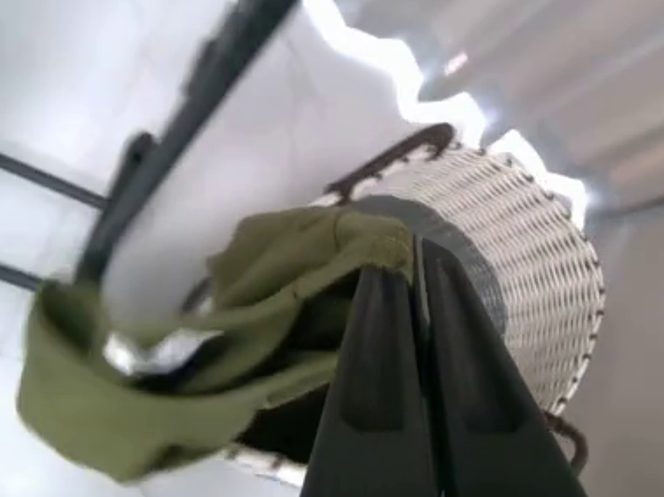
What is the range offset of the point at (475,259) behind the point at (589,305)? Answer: From the camera, the point at (475,259) is more distant than the point at (589,305) by 10.6 cm.
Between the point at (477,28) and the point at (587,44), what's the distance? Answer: The distance of the point at (477,28) from the point at (587,44) is about 20.5 cm.
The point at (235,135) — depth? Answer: The distance from the camera to the point at (235,135) is 100.3 cm.
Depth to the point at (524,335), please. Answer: The point at (524,335) has a depth from the camera of 75.1 cm.
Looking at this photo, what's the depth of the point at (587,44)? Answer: In this image, the depth of the point at (587,44) is roughly 103.2 cm.
